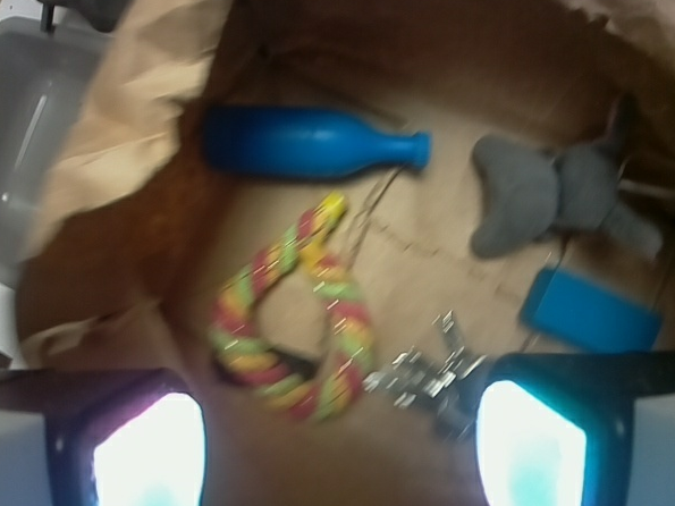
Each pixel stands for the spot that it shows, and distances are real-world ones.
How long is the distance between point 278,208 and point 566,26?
0.503ft

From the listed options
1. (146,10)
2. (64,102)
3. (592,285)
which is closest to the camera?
(146,10)

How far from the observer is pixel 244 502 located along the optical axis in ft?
0.646

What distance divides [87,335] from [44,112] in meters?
0.263

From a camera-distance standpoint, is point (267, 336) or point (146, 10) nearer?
point (146, 10)

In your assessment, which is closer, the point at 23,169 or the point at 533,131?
the point at 533,131

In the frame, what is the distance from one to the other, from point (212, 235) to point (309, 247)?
6.5 centimetres

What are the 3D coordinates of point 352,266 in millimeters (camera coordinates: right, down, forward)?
(8, 7, 204)

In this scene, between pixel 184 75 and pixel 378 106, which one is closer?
pixel 184 75

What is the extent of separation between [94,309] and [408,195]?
156 millimetres

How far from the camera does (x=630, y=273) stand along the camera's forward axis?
0.189 meters

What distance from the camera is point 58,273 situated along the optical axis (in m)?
0.111

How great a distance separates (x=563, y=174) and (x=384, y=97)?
0.098 metres

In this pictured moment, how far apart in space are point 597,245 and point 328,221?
13.9 centimetres

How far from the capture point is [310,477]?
0.197 m

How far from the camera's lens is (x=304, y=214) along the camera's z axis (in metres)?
0.192

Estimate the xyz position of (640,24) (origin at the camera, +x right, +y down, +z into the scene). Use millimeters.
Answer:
(96, -72, 108)

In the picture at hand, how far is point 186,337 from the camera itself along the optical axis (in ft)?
0.672

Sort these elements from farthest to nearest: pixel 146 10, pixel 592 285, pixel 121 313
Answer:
pixel 592 285 > pixel 121 313 > pixel 146 10

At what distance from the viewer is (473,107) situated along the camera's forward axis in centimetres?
19.8

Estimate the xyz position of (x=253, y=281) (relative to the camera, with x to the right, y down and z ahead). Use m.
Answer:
(-0.041, 0.014, 0.183)

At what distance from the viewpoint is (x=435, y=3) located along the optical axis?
157 mm

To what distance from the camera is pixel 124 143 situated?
0.101m
